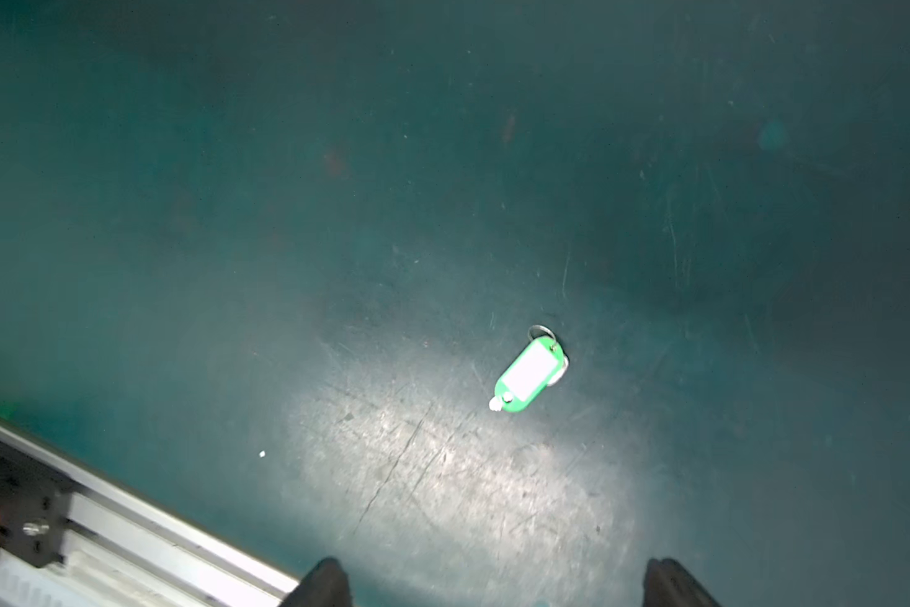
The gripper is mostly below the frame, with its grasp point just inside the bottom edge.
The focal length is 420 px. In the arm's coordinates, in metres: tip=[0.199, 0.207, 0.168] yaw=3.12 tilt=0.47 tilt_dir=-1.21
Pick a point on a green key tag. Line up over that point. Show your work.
Green key tag: at (539, 367)
Where the gripper would land: (543, 429)
Offset right in the picture ≈ -0.003 m
Offset up in the picture ≈ 0.035 m
Picture right, in the arm's axes = (cos(yaw), sin(yaw)) = (cos(3.12), sin(3.12)) = (-1.000, 0.022)
Picture up, in the arm's axes = (-sin(yaw), cos(yaw)) = (-0.022, -1.000)
Move = offset right × picture right + offset up × picture up = -0.003 × (-1.000, 0.022) + 0.035 × (-0.022, -1.000) = (0.002, -0.035) m
Goal = tip + move = (0.199, 0.207) + (0.002, -0.035) = (0.201, 0.172) m
Distance to move = √(0.002² + (-0.035)²) = 0.035 m
Lined up already (within 0.02 m)? 0.035 ≥ 0.02, so no
